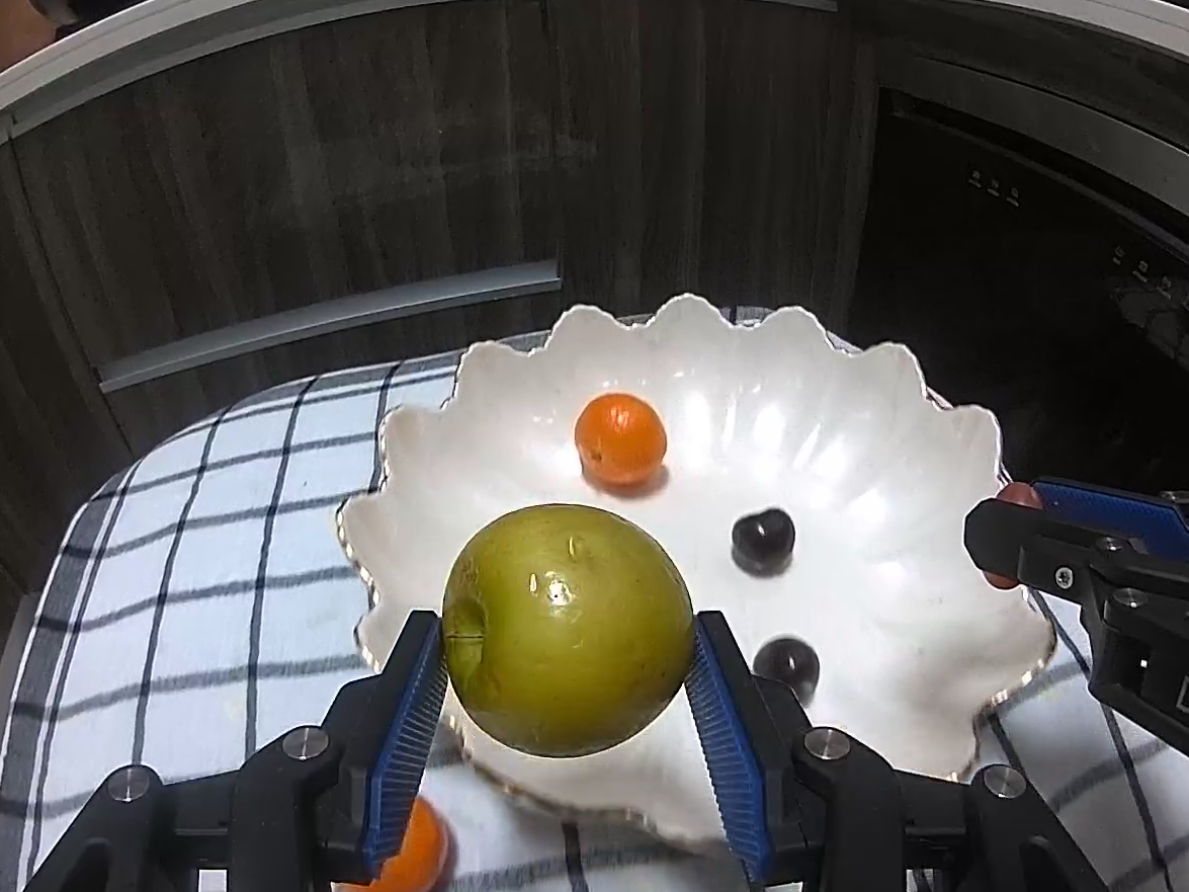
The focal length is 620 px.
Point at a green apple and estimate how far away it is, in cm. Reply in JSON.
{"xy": [569, 622], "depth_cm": 9.6}
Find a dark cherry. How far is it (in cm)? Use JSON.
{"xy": [760, 540], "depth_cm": 26.0}
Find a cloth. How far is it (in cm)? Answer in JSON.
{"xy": [203, 599], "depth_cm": 27.5}
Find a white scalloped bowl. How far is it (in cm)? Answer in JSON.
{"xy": [776, 416], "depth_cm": 32.8}
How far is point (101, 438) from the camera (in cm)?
65.1
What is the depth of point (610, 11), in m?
0.512
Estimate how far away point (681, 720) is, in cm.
21.9
